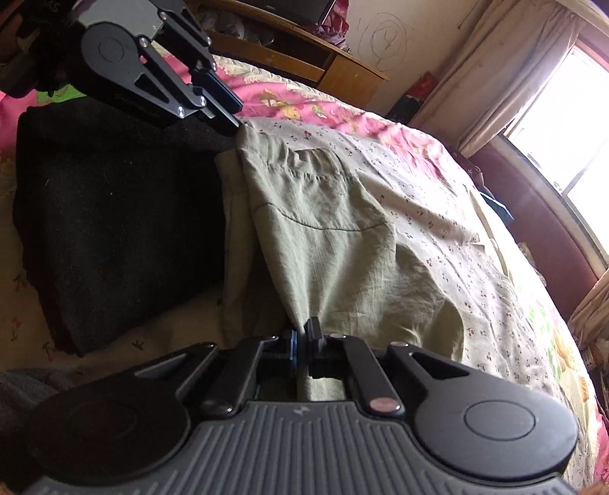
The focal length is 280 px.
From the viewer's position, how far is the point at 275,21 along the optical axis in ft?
2.648

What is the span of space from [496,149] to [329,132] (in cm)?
197.5

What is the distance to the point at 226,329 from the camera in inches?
6.29

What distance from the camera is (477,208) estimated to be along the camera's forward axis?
77.6 cm

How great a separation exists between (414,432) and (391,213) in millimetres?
342

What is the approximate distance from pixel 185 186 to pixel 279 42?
114.0 cm

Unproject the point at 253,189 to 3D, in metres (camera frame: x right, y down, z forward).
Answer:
(-0.027, -0.039, 0.159)

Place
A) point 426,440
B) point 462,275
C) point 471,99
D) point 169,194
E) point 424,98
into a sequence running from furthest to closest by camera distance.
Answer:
1. point 424,98
2. point 471,99
3. point 462,275
4. point 169,194
5. point 426,440

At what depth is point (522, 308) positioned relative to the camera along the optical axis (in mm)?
462

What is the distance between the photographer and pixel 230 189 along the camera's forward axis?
0.160 metres

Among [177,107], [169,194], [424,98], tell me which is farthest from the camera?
[424,98]

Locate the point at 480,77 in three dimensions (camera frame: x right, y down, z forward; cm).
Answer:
(139.4, -138.8, 154.5)

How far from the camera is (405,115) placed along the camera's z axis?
6.716 feet

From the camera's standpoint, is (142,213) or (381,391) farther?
(142,213)

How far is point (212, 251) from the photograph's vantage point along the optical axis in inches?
6.90

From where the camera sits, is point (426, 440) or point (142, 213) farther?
point (142, 213)

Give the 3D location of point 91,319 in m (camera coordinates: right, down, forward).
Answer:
(-0.105, 0.032, 0.111)

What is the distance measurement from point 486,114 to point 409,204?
1.934 metres

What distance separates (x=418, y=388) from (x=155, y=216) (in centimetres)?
15.9

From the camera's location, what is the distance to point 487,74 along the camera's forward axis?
150.3 cm

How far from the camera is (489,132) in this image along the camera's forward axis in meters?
1.593

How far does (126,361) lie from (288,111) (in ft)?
1.449

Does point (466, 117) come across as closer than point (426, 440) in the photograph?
No
